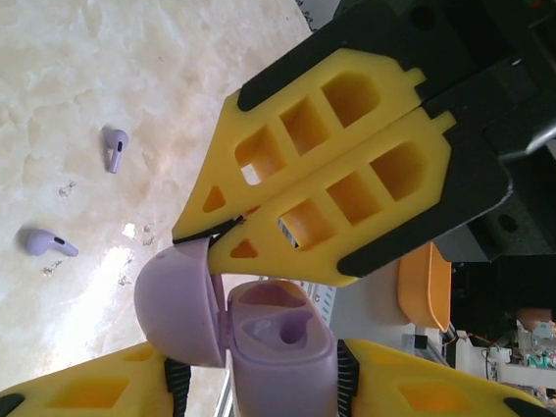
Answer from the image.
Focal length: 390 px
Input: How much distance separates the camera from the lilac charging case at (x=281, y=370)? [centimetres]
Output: 7.2 cm.
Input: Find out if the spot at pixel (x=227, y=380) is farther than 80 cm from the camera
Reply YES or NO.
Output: NO.
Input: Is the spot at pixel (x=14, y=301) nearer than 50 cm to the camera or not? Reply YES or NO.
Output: YES.
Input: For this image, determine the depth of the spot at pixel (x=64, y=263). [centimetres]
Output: 24.7 cm.
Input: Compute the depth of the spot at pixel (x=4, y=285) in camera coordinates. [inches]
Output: 8.5 in.
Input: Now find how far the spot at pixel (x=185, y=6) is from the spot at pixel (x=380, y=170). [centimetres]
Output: 35.6 cm.
